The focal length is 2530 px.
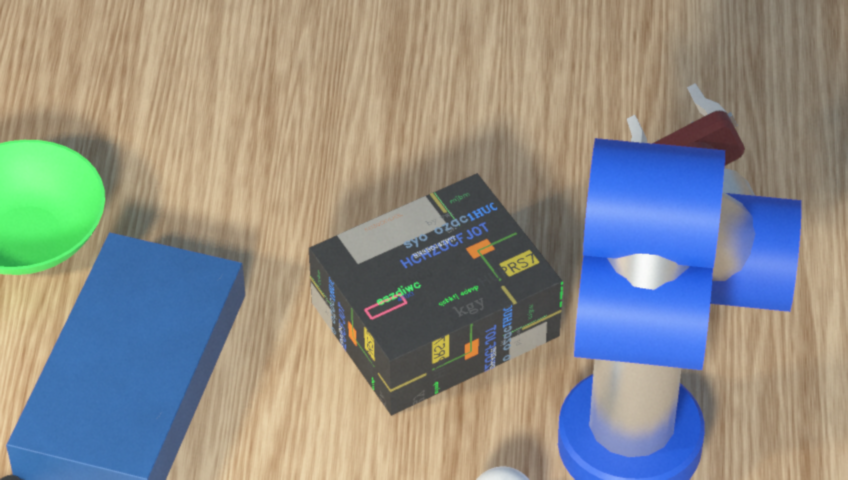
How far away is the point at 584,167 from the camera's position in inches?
95.51

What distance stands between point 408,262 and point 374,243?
38mm

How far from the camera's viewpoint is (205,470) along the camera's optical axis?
2.20 metres

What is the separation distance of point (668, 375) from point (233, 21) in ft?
2.27

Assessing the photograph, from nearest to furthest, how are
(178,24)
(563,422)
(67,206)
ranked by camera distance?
(563,422)
(67,206)
(178,24)

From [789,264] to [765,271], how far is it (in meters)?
0.02

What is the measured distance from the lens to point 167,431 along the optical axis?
2.17 metres

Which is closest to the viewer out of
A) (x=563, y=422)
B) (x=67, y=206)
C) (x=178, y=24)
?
(x=563, y=422)

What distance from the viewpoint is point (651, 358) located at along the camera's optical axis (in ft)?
6.70

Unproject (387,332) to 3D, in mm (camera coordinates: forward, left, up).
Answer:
(2197, 32, -80)

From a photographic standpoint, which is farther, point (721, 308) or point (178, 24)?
point (178, 24)

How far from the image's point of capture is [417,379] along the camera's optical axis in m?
2.22

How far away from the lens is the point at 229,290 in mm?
2269

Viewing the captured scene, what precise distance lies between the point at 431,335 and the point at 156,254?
0.912ft

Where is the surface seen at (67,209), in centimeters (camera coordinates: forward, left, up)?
(238.5, 33.6, 2.9)

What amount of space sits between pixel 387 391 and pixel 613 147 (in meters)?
0.34

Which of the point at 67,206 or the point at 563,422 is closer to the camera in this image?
the point at 563,422

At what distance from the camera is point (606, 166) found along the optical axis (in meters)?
2.00

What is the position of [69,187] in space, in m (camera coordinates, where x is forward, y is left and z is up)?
(2.388, 0.335, 0.050)

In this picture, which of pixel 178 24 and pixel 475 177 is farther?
pixel 178 24

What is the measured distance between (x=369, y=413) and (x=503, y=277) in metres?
0.17

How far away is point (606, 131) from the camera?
96.67 inches

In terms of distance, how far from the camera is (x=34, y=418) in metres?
2.18
